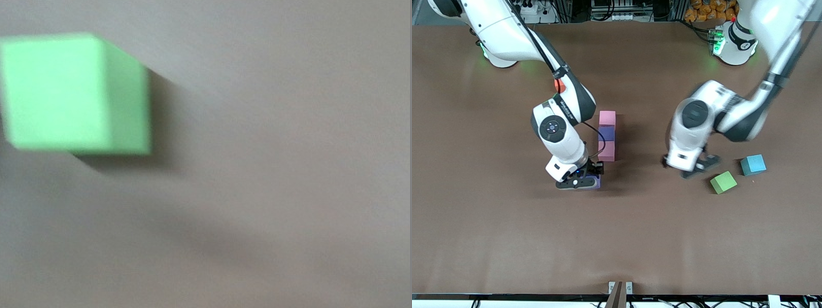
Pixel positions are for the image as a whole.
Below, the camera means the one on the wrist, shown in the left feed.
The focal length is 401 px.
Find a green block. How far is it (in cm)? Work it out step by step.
Position in the image: (72, 93)
Endpoints: (70, 34), (75, 154)
Size in pixels = sqrt((75 - 70)^2 + (154 - 34)^2) = 120 px
Real size: about 6.4 cm
Depth = focal length * real size / size in pixels = 401 * 6.4 / 120 = 21.4 cm
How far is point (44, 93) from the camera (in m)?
0.218
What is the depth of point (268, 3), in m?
0.258
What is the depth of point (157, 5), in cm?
26.6
